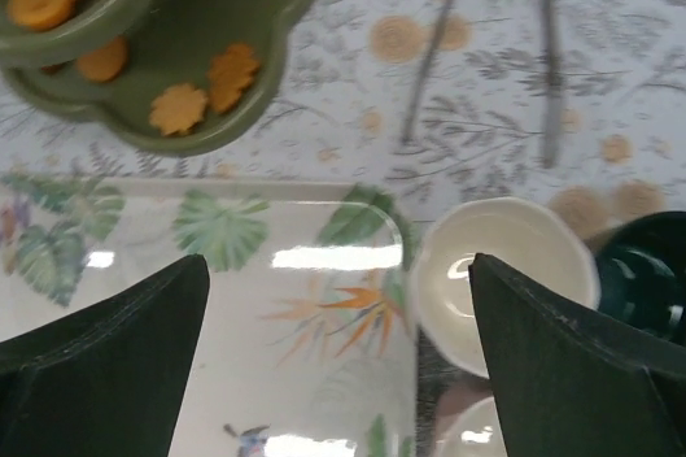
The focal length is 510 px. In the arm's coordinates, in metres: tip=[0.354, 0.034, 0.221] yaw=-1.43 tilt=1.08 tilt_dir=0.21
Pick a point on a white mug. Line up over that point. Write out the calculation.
White mug: at (534, 249)
Going straight down, the gripper lands at: (380, 290)
Error right in the picture ≈ 0.080 m
Error up in the picture ≈ 0.015 m
Picture right, in the arm's axes = (cos(yaw), sin(yaw)) = (cos(-1.43), sin(-1.43)) = (0.140, -0.990)
Picture up, in the arm's axes = (-sin(yaw), cos(yaw)) = (0.990, 0.140)
Move = error right * picture right + error up * picture up = 0.080 * (0.140, -0.990) + 0.015 * (0.990, 0.140) = (0.026, -0.077) m
Target = tip + move = (0.354, 0.034) + (0.026, -0.077) = (0.380, -0.043) m
Distance to move = sqrt(0.026^2 + (-0.077)^2) = 0.081 m
Lined up before moving (within 0.02 m)? 0.081 >= 0.02, so no
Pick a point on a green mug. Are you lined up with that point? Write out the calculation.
Green mug: at (673, 279)
Going straight down, the gripper lands at: (380, 290)
Error right in the picture ≈ 0.185 m
Error up in the picture ≈ 0.005 m
Picture right, in the arm's axes = (cos(yaw), sin(yaw)) = (cos(-1.43), sin(-1.43)) = (0.140, -0.990)
Picture up, in the arm's axes = (-sin(yaw), cos(yaw)) = (0.990, 0.140)
Move = error right * picture right + error up * picture up = 0.185 * (0.140, -0.990) + 0.005 * (0.990, 0.140) = (0.031, -0.182) m
Target = tip + move = (0.354, 0.034) + (0.031, -0.182) = (0.385, -0.148) m
Distance to move = sqrt(0.031^2 + (-0.182)^2) = 0.185 m
Lined up (within 0.02 m)? 0.185 >= 0.02, so no
